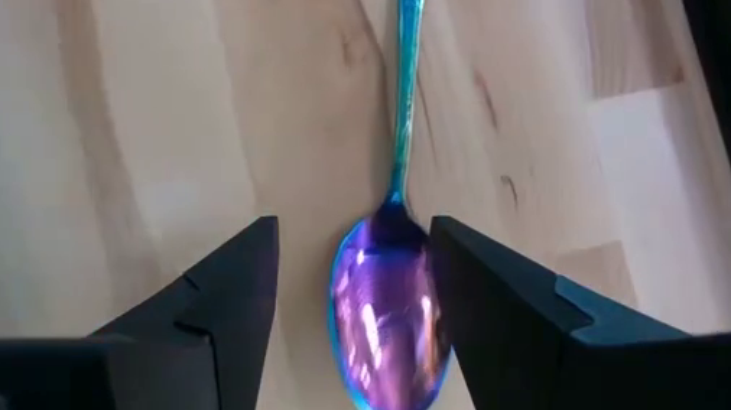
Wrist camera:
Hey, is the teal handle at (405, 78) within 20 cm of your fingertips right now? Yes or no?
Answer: yes
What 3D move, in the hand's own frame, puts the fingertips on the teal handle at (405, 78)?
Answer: 2.1 cm right / 2.4 cm up / 8.1 cm forward
